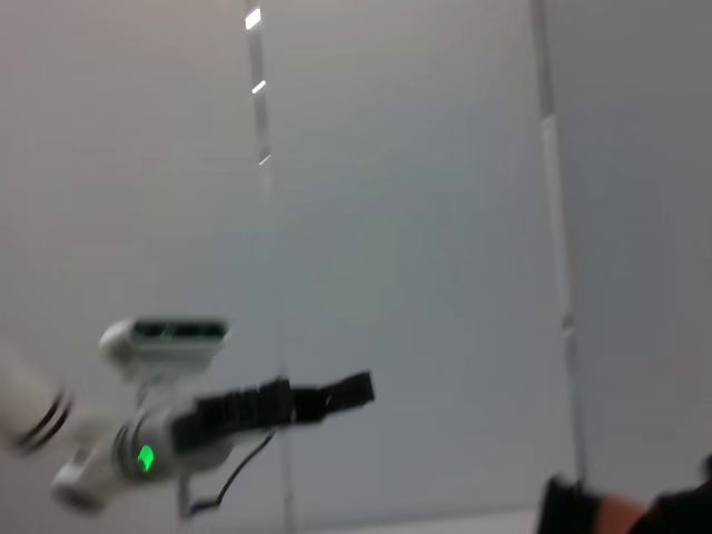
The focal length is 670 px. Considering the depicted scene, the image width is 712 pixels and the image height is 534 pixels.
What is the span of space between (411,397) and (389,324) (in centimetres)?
10.1

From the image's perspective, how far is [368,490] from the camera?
877 millimetres

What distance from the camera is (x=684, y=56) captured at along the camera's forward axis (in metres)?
0.716

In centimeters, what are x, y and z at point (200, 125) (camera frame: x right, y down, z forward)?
(-20.5, -18.2, 85.5)

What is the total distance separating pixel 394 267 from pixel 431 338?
0.353 feet

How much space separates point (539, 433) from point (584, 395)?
0.084m

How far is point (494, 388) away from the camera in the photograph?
2.996ft

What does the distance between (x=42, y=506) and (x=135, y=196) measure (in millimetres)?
384

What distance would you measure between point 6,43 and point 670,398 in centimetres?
88.4

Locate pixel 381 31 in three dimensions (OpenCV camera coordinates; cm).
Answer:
(2.4, -31.9, 91.0)

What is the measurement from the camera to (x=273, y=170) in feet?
2.854

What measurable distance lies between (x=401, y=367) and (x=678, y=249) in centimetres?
36.2

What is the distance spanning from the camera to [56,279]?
2.670ft

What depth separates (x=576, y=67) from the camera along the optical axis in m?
0.913

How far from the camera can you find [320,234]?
2.878 ft

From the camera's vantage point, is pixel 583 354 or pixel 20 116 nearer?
pixel 20 116

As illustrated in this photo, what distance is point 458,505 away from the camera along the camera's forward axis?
2.924ft

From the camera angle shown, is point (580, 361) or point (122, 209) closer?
point (122, 209)

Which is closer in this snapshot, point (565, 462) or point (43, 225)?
point (43, 225)

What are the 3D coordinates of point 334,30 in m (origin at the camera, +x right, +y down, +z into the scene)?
(-0.038, -0.316, 0.897)

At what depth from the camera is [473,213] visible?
3.017ft
